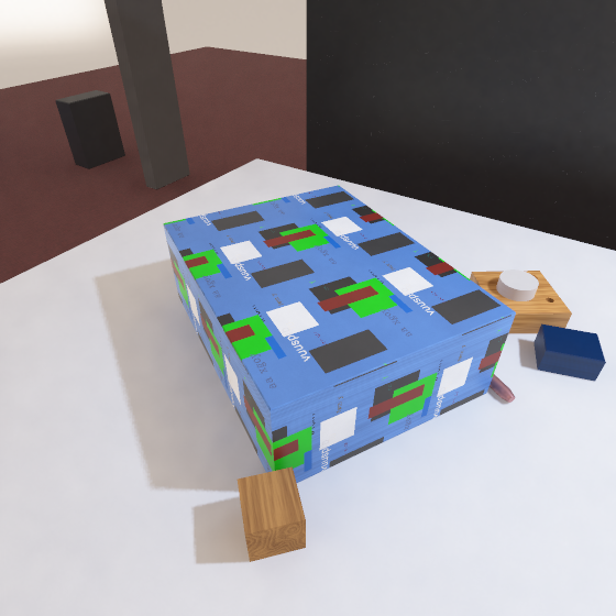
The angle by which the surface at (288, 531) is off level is 90°.
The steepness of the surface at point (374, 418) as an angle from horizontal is 90°.
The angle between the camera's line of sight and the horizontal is 38°.
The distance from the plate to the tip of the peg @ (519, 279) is 0.5 inches.
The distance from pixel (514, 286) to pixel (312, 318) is 8.9 inches.
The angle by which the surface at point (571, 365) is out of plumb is 0°.
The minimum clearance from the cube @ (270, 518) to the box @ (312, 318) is 0.2 inches.
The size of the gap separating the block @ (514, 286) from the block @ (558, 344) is 0.5 inches.
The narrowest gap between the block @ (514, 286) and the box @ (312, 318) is 2.2 inches.
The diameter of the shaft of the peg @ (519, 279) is 1.4 inches.
